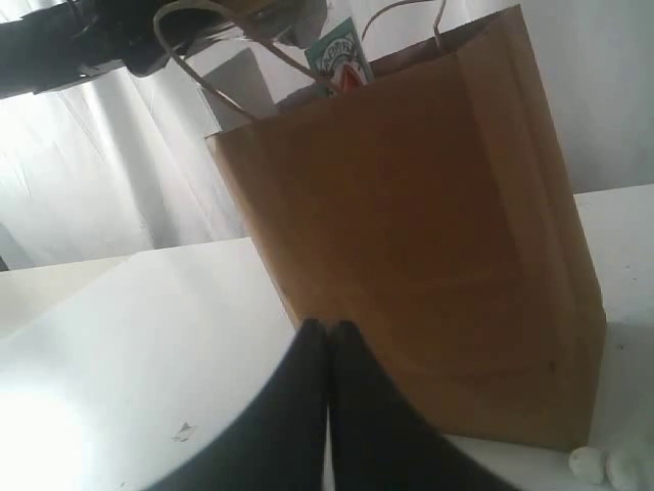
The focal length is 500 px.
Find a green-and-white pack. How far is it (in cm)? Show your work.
Pixel: (337, 54)
Edges: (310, 68), (361, 49)
Size in the image = √((361 − 310)² + (68 − 49)²) = 54 px
True size ≈ 3.2 cm
Depth = focal length × true size ÷ size in the image = 500 × 3.2 ÷ 54 = 29.6 cm
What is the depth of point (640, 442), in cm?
32.3
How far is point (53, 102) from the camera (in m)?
1.538
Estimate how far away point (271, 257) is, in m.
0.361
